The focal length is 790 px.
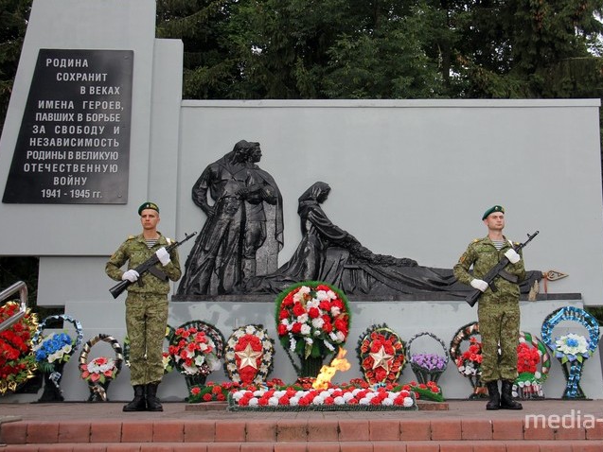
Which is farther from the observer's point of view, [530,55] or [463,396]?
[530,55]

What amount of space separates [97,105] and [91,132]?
1.39 feet

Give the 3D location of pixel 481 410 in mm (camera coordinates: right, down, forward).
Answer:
(1562, 1607, 6843)

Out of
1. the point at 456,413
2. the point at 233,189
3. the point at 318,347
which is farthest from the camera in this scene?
the point at 233,189

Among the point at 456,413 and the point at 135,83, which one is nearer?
the point at 456,413

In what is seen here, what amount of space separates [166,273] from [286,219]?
172 inches

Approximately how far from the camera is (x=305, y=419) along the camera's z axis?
568 cm

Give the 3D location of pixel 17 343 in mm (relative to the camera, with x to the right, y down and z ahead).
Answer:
(-3239, 1345, 9166)

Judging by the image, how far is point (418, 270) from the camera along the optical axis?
34.1ft

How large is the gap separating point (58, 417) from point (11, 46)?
14.0m

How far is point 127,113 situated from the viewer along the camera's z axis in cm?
1164

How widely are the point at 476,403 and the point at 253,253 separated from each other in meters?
3.86

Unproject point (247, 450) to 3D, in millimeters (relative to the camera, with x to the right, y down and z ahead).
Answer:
(-351, 1463, 5178)

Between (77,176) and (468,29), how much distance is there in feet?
43.8

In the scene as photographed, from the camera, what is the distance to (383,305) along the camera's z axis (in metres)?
9.87

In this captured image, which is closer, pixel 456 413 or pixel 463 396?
pixel 456 413

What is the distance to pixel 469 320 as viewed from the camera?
9.80 meters

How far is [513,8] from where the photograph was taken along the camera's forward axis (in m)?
20.3

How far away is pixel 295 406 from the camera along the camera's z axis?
6.64 meters

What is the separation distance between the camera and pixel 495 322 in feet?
23.0

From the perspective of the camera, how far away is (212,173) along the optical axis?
1128 centimetres

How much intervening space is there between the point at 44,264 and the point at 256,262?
3049mm

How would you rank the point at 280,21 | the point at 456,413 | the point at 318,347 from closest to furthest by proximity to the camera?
the point at 456,413, the point at 318,347, the point at 280,21
